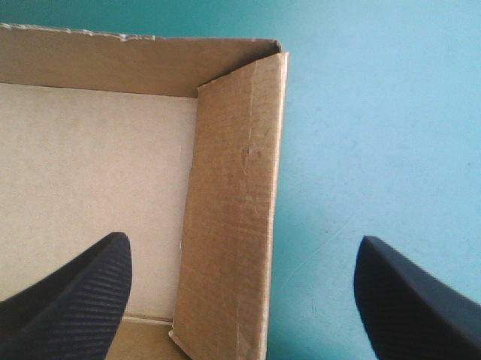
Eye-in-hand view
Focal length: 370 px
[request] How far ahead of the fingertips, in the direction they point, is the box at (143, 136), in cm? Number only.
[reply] 17.6
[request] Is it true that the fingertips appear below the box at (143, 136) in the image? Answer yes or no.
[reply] Yes.
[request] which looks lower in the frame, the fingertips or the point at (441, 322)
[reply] The point at (441, 322).
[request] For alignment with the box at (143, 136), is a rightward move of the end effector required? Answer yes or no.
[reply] No.
